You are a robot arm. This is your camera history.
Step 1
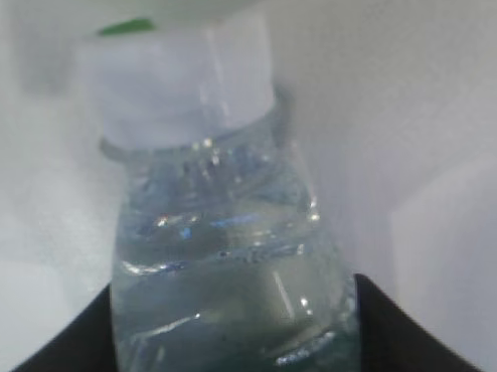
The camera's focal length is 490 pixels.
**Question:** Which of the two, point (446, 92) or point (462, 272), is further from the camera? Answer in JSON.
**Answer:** {"answer": "point (462, 272)"}

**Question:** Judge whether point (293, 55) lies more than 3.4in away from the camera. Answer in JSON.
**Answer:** {"answer": true}

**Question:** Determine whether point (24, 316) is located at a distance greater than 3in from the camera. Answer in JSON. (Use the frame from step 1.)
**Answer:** {"answer": true}

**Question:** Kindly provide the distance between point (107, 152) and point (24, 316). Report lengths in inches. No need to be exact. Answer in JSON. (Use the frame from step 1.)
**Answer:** {"answer_in": 2}

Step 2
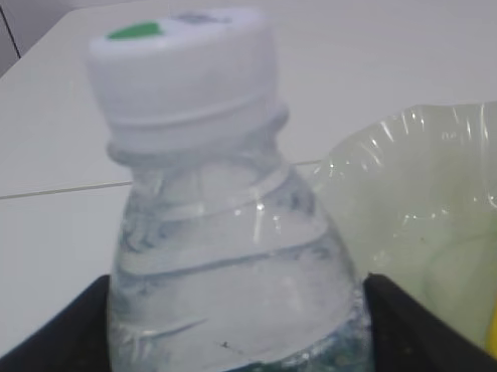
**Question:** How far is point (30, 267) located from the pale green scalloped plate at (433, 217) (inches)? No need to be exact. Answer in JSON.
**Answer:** {"answer_in": 10}

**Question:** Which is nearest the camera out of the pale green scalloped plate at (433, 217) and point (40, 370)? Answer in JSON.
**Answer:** {"answer": "point (40, 370)"}

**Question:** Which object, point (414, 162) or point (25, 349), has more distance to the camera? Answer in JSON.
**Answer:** {"answer": "point (414, 162)"}

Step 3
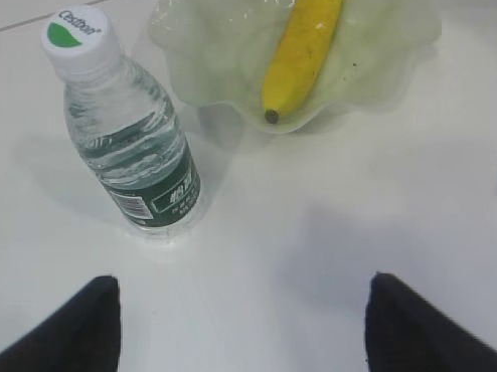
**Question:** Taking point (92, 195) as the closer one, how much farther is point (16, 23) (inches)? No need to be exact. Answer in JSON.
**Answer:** {"answer_in": 4}

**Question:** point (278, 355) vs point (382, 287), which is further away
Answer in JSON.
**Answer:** {"answer": "point (278, 355)"}

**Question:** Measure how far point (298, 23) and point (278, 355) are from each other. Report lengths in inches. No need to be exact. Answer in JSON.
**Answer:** {"answer_in": 10}

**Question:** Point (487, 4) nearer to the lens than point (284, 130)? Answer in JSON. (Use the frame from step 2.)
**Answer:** {"answer": false}

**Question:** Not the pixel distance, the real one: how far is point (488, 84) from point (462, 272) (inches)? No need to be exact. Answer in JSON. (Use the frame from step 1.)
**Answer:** {"answer_in": 2}

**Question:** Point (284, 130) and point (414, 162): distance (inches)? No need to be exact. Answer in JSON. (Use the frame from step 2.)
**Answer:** {"answer_in": 6}

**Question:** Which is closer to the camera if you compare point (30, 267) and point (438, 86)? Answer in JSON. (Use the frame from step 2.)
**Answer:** {"answer": "point (30, 267)"}

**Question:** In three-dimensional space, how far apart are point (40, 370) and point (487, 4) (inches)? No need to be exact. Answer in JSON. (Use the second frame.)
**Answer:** {"answer_in": 27}

